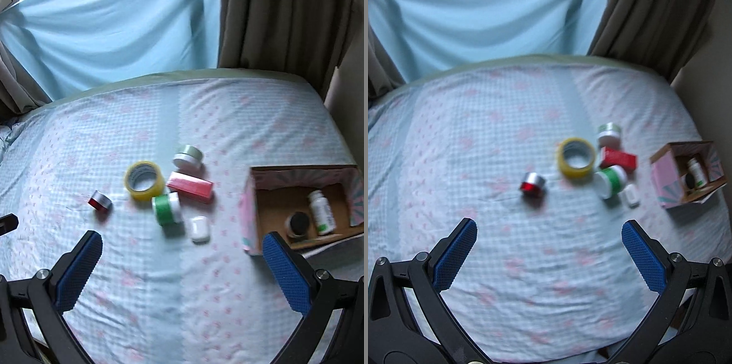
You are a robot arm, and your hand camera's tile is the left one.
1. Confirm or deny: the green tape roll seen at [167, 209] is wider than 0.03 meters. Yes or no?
yes
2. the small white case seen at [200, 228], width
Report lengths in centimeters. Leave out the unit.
4.5
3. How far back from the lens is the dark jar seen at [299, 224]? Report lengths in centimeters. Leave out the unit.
36.4
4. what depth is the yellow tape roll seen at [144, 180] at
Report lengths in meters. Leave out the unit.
0.530
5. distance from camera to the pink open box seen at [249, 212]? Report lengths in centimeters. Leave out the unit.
37.6
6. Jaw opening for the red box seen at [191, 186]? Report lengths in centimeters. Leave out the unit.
5.5
